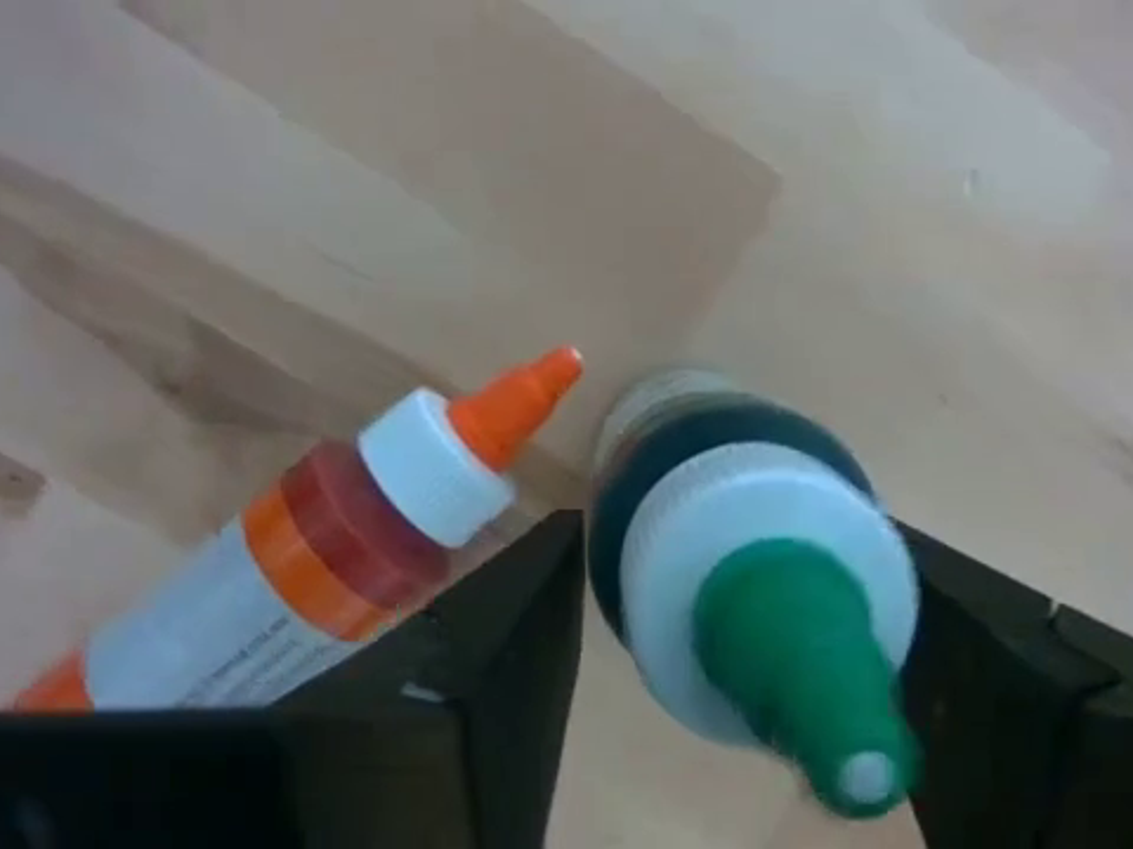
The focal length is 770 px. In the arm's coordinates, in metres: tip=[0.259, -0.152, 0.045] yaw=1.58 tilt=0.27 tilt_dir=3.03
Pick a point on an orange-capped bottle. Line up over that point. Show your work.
Orange-capped bottle: pixel (322, 564)
Where the gripper would land: (732, 552)
Gap right in the picture ≈ -0.066 m
Gap up in the picture ≈ -0.007 m
Picture right, in the arm's axes = (cos(yaw), sin(yaw)) = (cos(1.58), sin(1.58)) = (-0.009, 1.000)
Picture up, in the arm's axes = (-sin(yaw), cos(yaw)) = (-1.000, -0.009)
Move = gap right · picture right + gap up · picture up = -0.066 · (-0.009, 1.000) + (-0.007) · (-1.000, -0.009) = (0.008, -0.066) m
Target = tip + move = (0.259, -0.152) + (0.008, -0.066) = (0.267, -0.218) m
Distance to move = √(0.008² + (-0.066)²) = 0.066 m
Lined up before the move (within 0.02 m)? 0.066 ≥ 0.02, so no
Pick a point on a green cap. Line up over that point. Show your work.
Green cap: pixel (789, 649)
Where the gripper would land: (732, 552)
Gap right in the picture ≈ -0.002 m
Gap up in the picture ≈ 0.005 m (measured parallel to the ground, though from here the point appears below the landing spot)
Picture right, in the arm's axes = (cos(yaw), sin(yaw)) = (cos(1.58), sin(1.58)) = (-0.009, 1.000)
Picture up, in the arm's axes = (-sin(yaw), cos(yaw)) = (-1.000, -0.009)
Move = gap right · picture right + gap up · picture up = -0.002 · (-0.009, 1.000) + 0.005 · (-1.000, -0.009) = (-0.005, -0.002) m
Target = tip + move = (0.259, -0.152) + (-0.005, -0.002) = (0.254, -0.154) m
Distance to move = √((-0.005)² + (-0.002)²) = 0.005 m
Lined up before the move (within 0.02 m)? 0.005 < 0.02, so yes
